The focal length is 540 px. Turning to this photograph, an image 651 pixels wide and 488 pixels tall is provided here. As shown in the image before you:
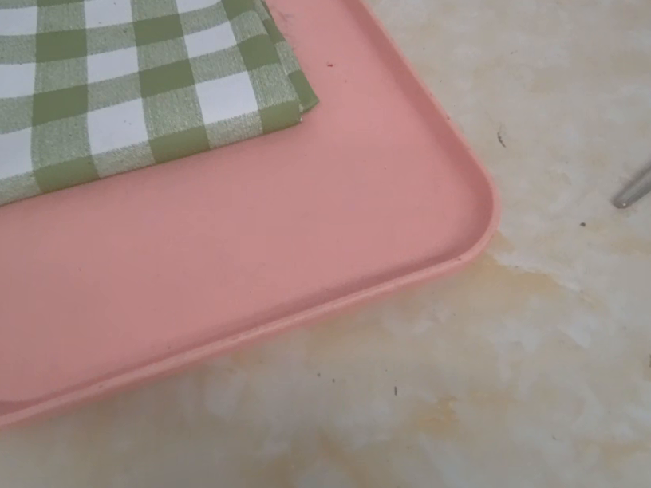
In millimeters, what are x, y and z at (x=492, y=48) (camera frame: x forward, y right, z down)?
(284, 85, -95)

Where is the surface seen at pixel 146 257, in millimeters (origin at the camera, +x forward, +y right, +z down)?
(207, -72, 5)

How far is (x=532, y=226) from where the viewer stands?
22.0 cm

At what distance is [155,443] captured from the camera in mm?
172

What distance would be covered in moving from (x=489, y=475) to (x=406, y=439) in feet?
0.08

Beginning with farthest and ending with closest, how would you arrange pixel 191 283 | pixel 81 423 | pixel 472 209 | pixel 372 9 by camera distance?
pixel 372 9 > pixel 472 209 > pixel 191 283 > pixel 81 423

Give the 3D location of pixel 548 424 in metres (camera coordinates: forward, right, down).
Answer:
(0.178, 0.069, 0.053)

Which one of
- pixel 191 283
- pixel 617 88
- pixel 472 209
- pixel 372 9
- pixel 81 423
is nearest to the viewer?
pixel 81 423

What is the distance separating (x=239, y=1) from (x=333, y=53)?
0.182 ft

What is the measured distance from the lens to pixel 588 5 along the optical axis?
30.6 cm

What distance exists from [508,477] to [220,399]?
9.2 centimetres

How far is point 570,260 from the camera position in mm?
212

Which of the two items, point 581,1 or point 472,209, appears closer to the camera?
point 472,209

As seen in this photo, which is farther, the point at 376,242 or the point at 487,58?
the point at 487,58

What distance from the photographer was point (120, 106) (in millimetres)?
225

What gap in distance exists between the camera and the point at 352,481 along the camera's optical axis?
6.59 inches

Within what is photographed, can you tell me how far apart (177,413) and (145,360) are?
22mm

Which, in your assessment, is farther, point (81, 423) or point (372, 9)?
point (372, 9)

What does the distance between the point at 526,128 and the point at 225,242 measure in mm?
144

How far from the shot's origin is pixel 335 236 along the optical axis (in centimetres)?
21.4

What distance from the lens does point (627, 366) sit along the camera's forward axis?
0.19 meters

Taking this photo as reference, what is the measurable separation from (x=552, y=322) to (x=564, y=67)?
0.14 metres

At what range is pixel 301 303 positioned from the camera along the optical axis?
0.20 meters
